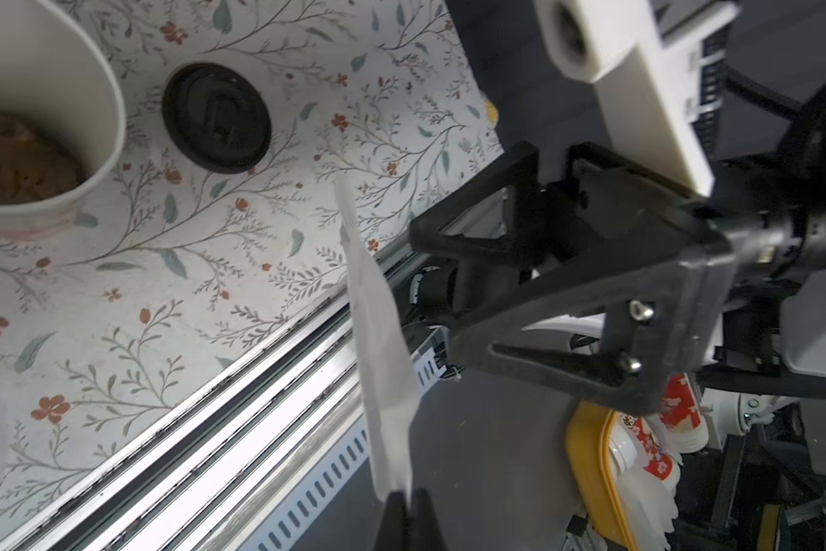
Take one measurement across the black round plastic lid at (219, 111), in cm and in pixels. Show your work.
Physical size ≈ 8.3 cm
Edges: (186, 155), (245, 80)
Size in pixels = √((245 − 186)² + (155 − 80)²) = 95 px
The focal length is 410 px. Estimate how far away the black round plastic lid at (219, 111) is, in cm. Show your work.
Depth = focal length × physical size ÷ size in pixels = 410 × 8.3 ÷ 95 = 35.8 cm
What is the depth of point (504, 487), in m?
0.567
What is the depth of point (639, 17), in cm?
11.6
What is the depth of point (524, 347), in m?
0.145
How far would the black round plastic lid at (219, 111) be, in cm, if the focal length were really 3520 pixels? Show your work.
Depth = focal length × physical size ÷ size in pixels = 3520 × 8.3 ÷ 95 = 307.5 cm
